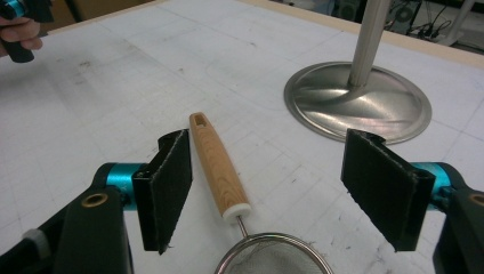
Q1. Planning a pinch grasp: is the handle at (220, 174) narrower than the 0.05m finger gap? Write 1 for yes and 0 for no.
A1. 1

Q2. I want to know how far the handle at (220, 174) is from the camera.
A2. The camera is 181mm from the handle at (220, 174).

